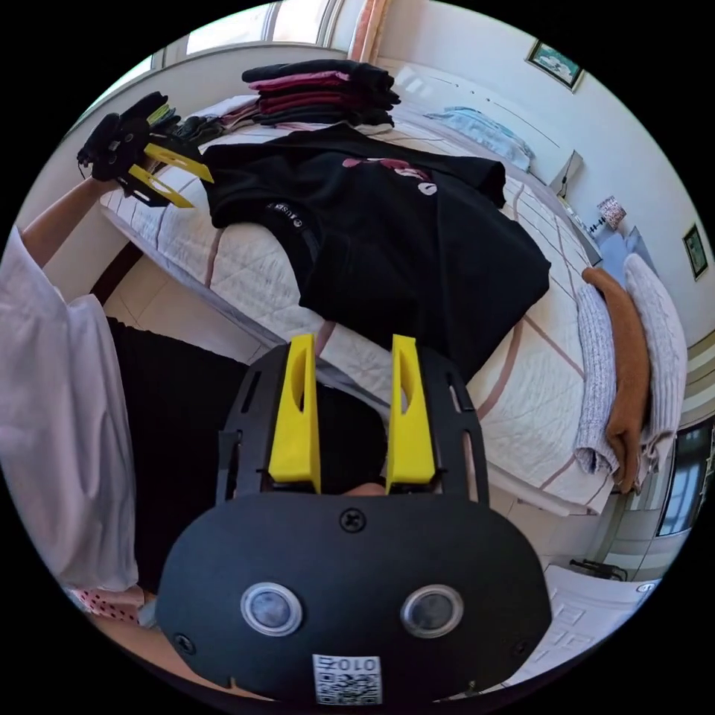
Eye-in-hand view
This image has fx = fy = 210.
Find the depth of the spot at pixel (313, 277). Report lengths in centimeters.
around 17.1 cm
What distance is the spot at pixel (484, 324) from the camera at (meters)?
around 0.186 m
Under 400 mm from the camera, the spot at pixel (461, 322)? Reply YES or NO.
YES
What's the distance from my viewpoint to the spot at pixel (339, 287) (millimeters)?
around 177 mm
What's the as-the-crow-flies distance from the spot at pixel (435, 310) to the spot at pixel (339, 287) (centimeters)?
around 9.1 cm
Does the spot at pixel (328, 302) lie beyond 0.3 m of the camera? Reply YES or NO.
NO
